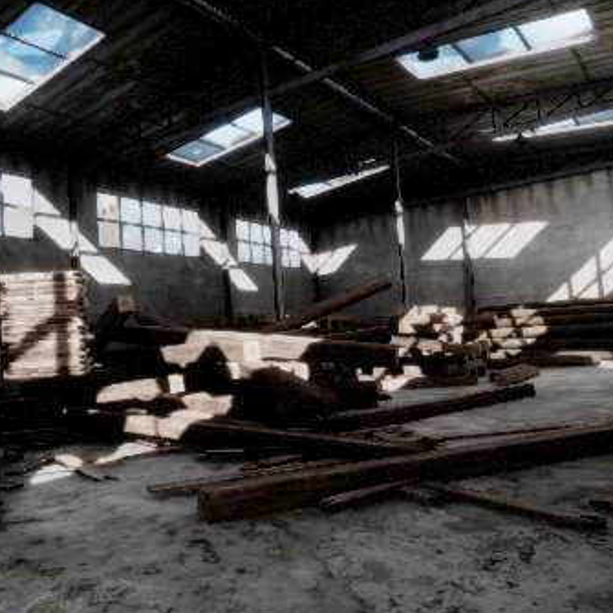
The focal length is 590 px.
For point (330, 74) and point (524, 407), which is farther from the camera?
point (330, 74)

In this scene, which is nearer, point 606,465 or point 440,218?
point 606,465

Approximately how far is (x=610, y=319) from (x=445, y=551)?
19941 mm

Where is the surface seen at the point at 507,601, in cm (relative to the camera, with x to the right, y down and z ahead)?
(93, 141, 297)

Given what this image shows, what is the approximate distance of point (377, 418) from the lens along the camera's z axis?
8.26 m

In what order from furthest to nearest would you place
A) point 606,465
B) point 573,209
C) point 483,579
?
1. point 573,209
2. point 606,465
3. point 483,579

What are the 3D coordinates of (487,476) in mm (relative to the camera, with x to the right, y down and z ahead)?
(1524, 1495, 5422)

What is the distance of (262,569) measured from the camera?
334cm

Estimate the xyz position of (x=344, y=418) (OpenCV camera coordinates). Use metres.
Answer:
(0.44, 1.47, 7.82)

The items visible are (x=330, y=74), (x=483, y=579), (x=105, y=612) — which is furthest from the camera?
(x=330, y=74)

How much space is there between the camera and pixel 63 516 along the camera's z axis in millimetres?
4406

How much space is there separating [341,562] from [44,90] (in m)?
15.1

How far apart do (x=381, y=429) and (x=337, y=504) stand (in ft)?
10.0

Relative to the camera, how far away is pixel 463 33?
14969 mm

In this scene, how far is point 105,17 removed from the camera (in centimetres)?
1239

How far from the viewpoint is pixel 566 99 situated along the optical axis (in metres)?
18.9

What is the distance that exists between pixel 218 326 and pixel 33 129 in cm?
815

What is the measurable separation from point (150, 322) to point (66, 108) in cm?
918

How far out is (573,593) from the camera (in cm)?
306

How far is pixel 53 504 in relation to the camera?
478 centimetres

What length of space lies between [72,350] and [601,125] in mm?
22660

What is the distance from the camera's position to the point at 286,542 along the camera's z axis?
3.79 m

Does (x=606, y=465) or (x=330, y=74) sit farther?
(x=330, y=74)
